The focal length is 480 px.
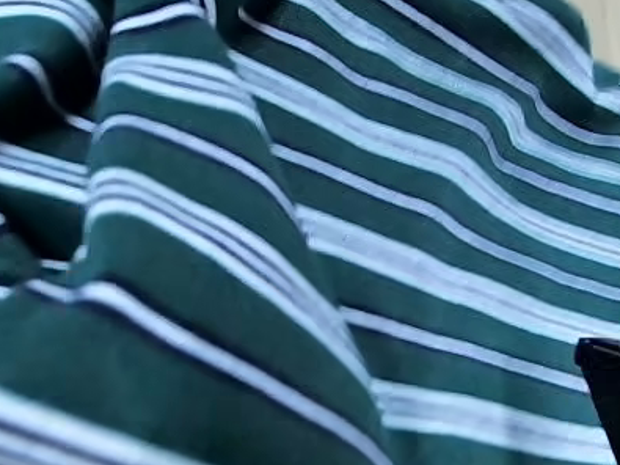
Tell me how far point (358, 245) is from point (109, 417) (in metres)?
0.08

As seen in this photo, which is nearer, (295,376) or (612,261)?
(295,376)

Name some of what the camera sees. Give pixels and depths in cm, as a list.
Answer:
- striped cloth (336, 255): 12.8 cm

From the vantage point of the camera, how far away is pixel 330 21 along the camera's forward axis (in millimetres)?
172

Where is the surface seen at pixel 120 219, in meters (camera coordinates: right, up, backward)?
(-0.031, 0.002, -0.084)

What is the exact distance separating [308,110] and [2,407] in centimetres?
11.1

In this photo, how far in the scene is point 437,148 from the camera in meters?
0.15

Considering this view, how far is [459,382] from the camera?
11.8 cm

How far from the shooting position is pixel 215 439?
0.233 ft

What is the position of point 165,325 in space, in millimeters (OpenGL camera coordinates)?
(-22, -15, -75)

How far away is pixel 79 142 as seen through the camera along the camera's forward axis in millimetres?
120

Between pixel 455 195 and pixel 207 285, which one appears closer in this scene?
pixel 207 285

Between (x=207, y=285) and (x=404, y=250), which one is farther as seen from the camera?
(x=404, y=250)

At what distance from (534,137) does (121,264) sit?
15.8 centimetres

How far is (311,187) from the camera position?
0.14 meters

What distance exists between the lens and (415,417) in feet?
0.38

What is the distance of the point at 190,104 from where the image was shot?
103 mm
